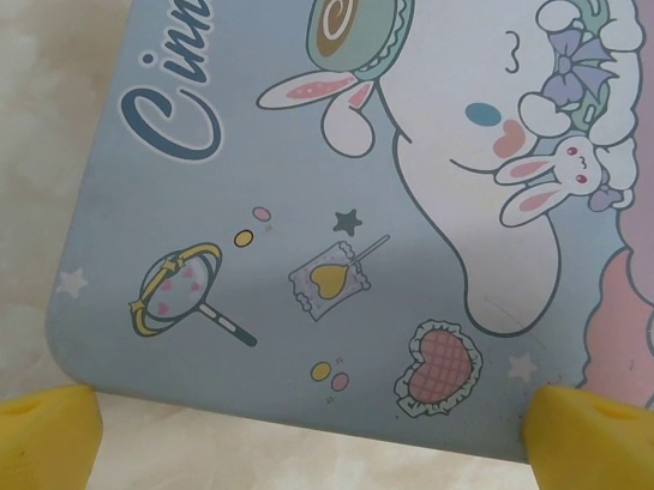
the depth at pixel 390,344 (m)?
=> 0.093m
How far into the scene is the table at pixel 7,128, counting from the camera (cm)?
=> 17.0cm
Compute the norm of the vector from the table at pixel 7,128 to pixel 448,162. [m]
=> 0.163m
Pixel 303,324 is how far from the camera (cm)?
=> 9.2cm
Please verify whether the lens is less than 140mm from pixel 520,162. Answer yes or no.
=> yes
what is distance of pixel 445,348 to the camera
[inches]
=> 3.7in
